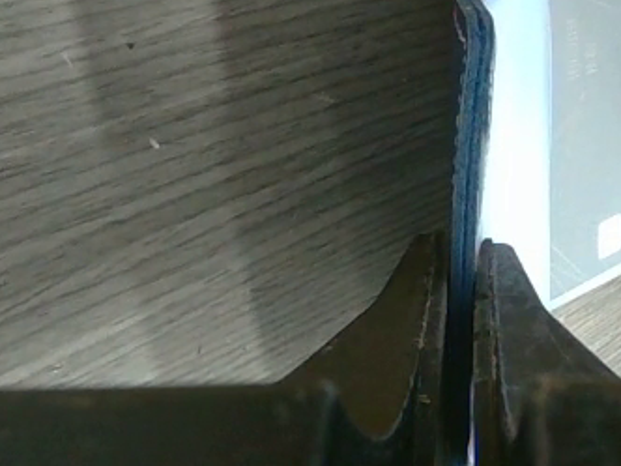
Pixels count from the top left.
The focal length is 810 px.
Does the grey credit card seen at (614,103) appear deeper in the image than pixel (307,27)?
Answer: yes
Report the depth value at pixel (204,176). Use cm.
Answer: It's about 15.6cm away.
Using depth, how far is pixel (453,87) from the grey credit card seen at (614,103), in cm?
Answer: Estimated: 4.9cm.
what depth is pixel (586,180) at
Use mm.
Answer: Roughly 202mm from the viewpoint.
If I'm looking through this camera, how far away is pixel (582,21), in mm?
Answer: Estimated at 181mm.
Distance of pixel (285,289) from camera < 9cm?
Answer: no
